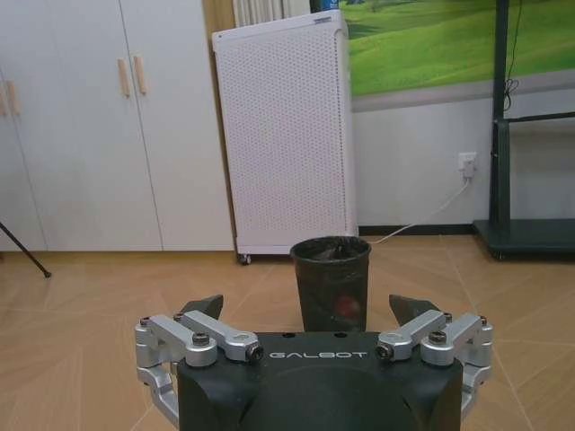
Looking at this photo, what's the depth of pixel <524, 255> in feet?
roughly 5.0 ft

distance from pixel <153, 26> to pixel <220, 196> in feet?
roughly 2.6 ft

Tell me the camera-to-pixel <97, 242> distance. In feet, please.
roughly 6.3 ft

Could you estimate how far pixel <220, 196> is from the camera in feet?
roughly 5.5 ft

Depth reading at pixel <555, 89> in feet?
roughly 5.4 ft

